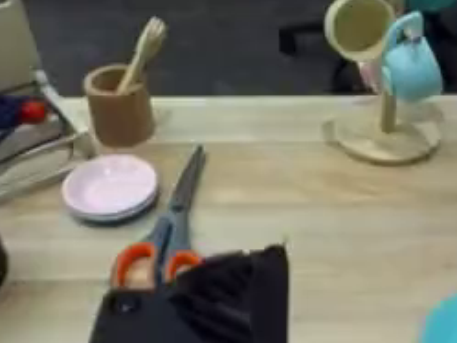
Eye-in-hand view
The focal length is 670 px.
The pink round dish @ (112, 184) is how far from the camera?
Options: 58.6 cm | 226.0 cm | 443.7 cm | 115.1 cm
58.6 cm
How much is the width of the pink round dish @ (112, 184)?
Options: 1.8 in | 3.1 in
3.1 in
